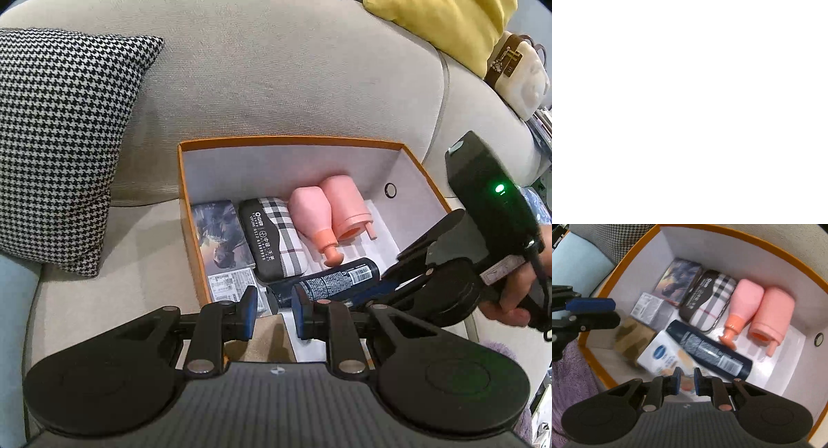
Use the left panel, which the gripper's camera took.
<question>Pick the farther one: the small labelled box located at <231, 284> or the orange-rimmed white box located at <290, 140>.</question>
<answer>The orange-rimmed white box.</answer>
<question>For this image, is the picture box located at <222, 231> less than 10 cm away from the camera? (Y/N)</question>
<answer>N.</answer>
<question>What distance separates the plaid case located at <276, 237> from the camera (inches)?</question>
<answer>10.3 in.</answer>
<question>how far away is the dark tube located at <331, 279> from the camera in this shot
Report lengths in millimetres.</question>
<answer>250 mm.</answer>
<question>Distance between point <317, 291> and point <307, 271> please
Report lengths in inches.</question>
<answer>1.5 in.</answer>
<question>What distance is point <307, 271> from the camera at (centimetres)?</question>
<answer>27.3 cm.</answer>
